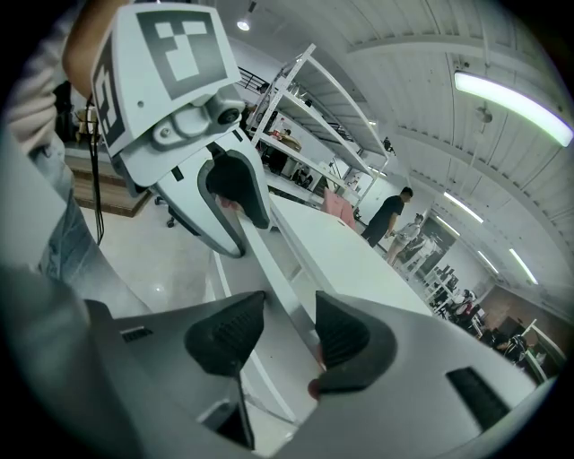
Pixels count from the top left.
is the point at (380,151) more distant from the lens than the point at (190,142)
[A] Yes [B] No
[A]

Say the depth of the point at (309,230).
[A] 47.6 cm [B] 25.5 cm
[A]

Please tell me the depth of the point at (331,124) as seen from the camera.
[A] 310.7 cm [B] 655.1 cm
[B]

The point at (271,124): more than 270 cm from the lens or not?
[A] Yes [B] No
[B]

